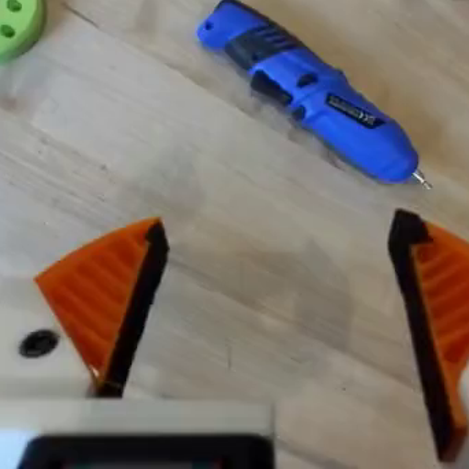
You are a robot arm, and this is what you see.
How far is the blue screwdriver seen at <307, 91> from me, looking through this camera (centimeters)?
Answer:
39.4 centimeters
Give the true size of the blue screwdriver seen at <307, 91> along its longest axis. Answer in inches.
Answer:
9.2 inches
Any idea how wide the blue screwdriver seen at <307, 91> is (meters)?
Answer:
0.052 meters
